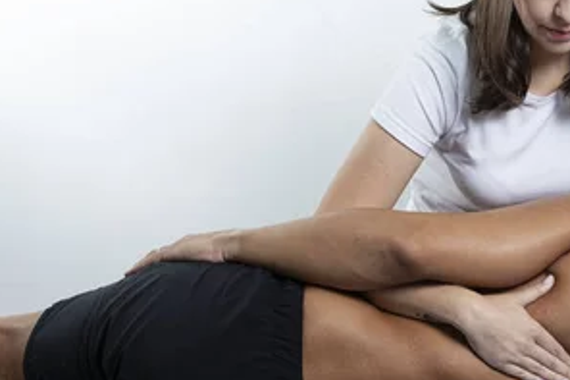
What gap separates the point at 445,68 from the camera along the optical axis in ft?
7.79

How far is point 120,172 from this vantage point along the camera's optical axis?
383cm

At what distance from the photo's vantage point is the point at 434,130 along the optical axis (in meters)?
2.39

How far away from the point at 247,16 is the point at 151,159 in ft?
1.59

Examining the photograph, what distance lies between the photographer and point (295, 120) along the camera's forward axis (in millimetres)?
3636

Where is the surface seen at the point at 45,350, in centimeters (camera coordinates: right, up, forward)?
(-38, -25, 220)

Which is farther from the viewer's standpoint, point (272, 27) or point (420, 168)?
point (272, 27)

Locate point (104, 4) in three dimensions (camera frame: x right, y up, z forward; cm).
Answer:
(-50, 52, 383)

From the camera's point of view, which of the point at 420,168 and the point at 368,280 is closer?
the point at 368,280

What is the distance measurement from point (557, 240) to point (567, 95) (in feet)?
1.58

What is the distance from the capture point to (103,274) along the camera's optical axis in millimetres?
3869

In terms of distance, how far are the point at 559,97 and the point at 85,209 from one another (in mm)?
1848

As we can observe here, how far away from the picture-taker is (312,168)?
11.9 feet

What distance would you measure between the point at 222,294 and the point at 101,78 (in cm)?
185

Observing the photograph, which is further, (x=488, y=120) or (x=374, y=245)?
(x=488, y=120)

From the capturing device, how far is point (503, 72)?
231 cm

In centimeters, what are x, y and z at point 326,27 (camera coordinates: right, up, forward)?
(11, 43, 359)

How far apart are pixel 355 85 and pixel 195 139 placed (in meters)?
0.48

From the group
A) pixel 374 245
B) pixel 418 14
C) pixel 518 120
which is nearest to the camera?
pixel 374 245

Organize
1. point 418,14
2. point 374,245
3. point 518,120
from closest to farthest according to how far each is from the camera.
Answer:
point 374,245, point 518,120, point 418,14

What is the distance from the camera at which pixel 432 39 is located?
2421 mm

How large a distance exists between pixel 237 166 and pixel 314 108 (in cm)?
28

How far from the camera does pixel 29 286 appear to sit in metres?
3.91
